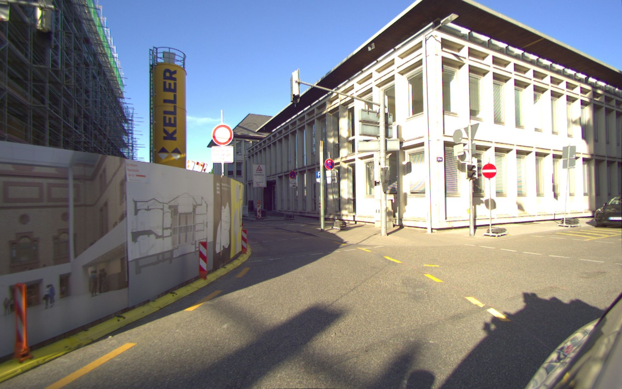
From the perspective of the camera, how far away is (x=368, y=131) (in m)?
13.5

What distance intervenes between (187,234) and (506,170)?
17190 millimetres

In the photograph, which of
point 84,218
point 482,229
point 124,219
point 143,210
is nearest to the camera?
point 84,218

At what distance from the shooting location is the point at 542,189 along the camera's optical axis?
19221 millimetres

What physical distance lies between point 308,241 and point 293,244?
1.30m

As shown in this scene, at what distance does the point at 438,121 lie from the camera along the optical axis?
14.1 m

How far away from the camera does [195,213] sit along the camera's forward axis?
610cm

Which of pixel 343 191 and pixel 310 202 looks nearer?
pixel 343 191

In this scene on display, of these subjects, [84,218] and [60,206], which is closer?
[60,206]

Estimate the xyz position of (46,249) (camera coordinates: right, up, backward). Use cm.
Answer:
(-274, -59, -339)

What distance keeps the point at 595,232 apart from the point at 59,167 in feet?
55.9

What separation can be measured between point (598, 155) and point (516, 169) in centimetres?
1002

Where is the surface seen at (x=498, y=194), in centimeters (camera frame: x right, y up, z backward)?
(958, -16, -1612)

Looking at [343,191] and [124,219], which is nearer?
[124,219]

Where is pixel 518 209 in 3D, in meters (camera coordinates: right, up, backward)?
(11.15, -0.93, -16.95)

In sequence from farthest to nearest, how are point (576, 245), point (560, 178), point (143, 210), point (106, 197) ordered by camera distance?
1. point (560, 178)
2. point (576, 245)
3. point (143, 210)
4. point (106, 197)

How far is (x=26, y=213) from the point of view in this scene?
3.24 meters

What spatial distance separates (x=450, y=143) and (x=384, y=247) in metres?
7.17

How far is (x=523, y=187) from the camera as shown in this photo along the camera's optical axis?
17920mm

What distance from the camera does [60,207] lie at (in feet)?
11.6

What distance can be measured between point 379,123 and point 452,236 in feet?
17.3

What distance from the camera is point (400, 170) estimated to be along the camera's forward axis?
1613 cm

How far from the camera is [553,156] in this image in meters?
18.9
